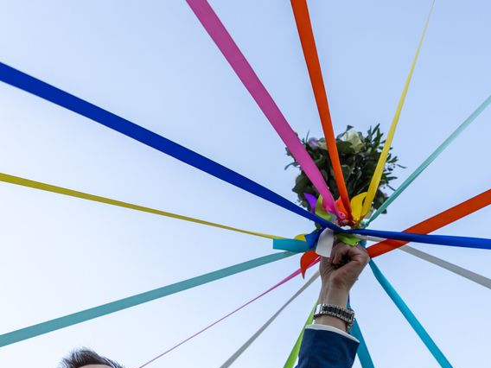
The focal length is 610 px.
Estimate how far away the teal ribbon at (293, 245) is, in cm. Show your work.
Opposite edges: (272, 242), (308, 248)
True span ≈ 14.8 cm
Span in the image = sqrt((308 - 272)^2 + (248 - 242)^2) = 36 px
Depth = focal length * true span / span in the image = 610 * 14.8 / 36 = 250.8 cm
